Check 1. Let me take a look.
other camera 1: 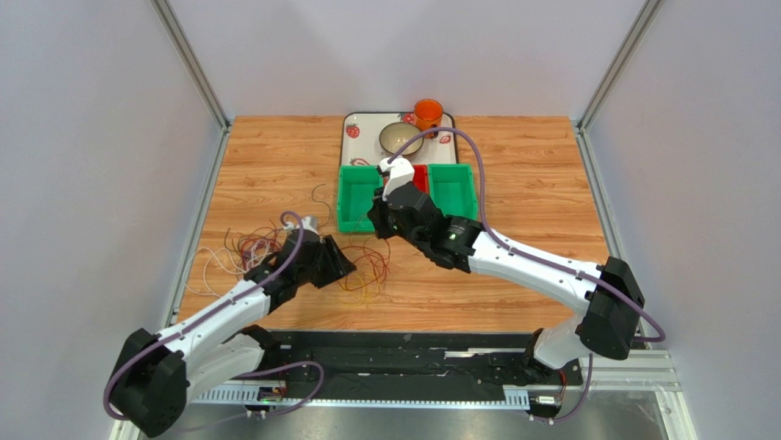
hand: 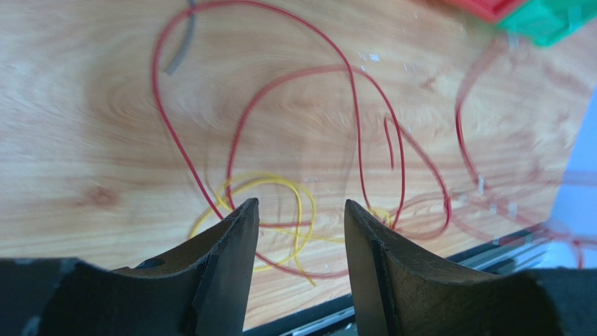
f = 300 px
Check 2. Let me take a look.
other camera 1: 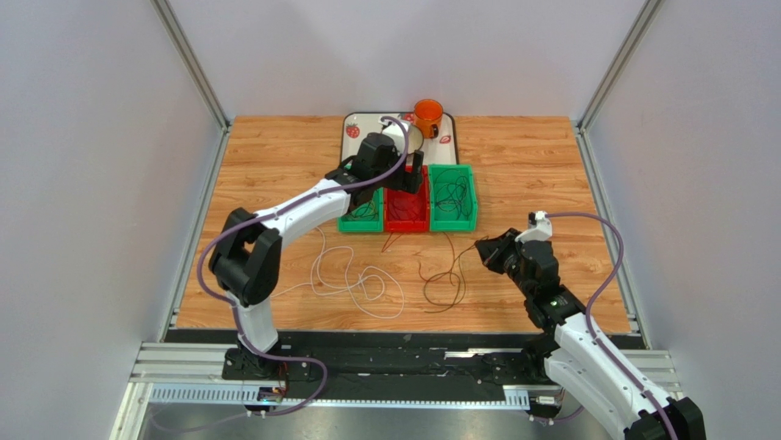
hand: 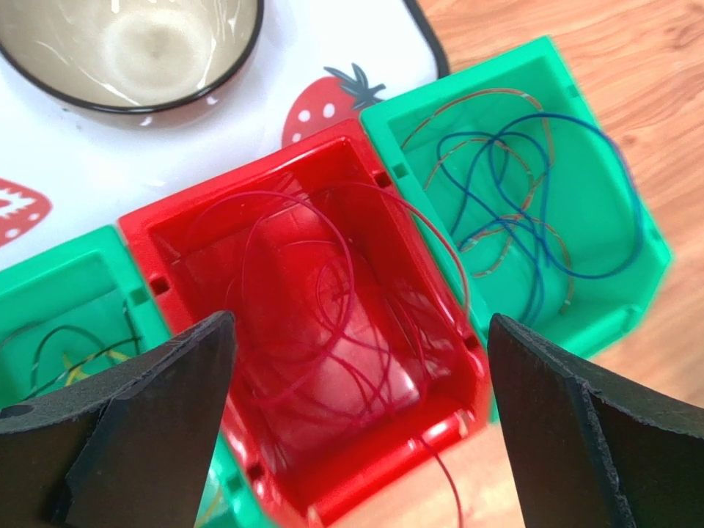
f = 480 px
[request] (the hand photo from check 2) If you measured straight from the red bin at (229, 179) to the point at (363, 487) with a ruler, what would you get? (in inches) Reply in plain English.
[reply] My estimate is 6.5 in.
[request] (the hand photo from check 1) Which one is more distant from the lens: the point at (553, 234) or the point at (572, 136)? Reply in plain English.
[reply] My answer is the point at (553, 234).
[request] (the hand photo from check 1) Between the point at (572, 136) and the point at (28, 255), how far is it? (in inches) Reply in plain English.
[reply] ~30.2 in
